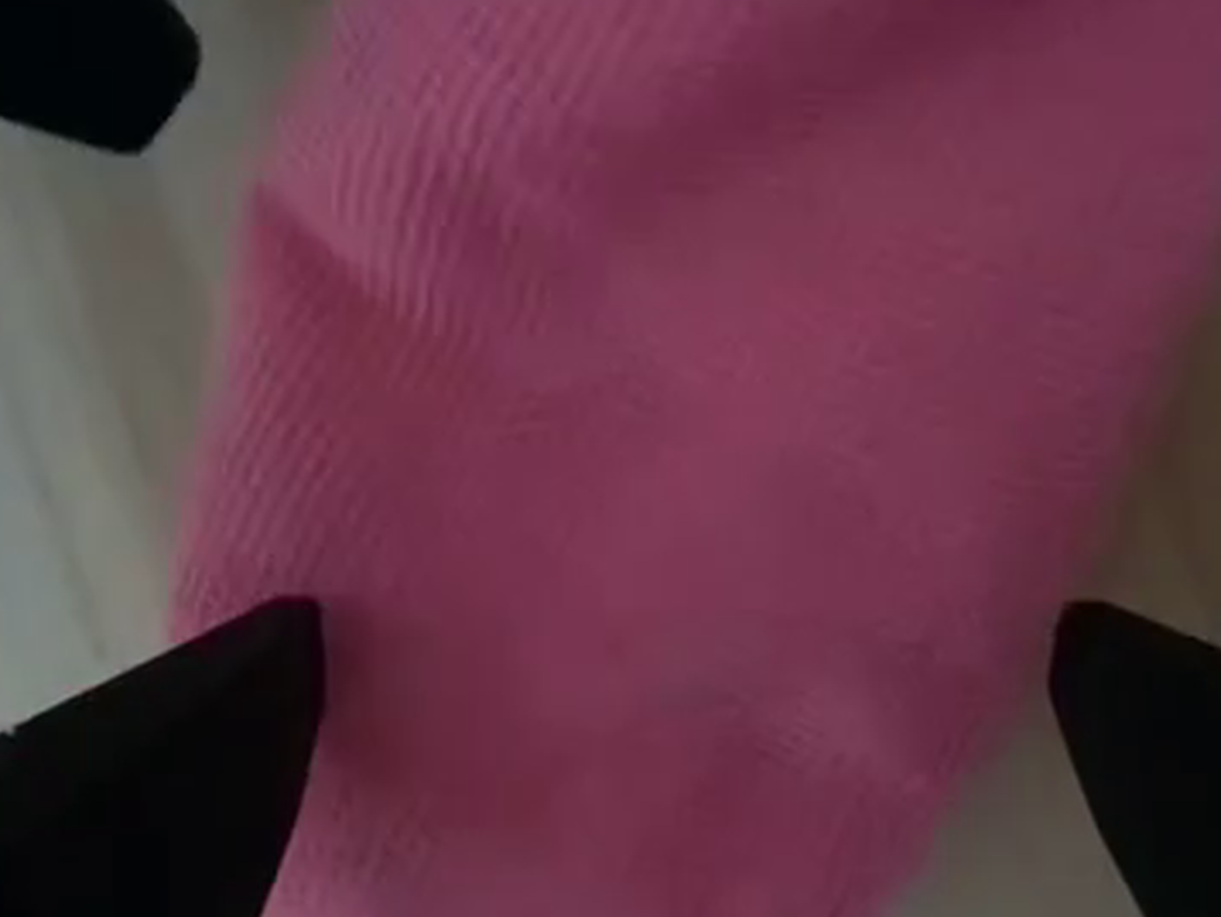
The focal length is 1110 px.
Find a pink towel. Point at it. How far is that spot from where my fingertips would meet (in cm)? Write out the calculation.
Where the fingertips would meet: pixel (716, 662), depth ≈ 11.0 cm
Pink towel: pixel (767, 152), depth ≈ 11.7 cm
Forward = object depth - fingertip depth = 11.7 - 11.0 = 0.7 cm
Right of the fingertips ≈ 0.6 cm
Down from the fingertips ≈ -5.2 cm
Distance = √(forward² + right² + down²) = √(0.7² + 0.6² + (-5.2)²) = 5.3 cm
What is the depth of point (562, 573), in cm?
12.8
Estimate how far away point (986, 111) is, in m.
0.113
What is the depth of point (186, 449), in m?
0.175
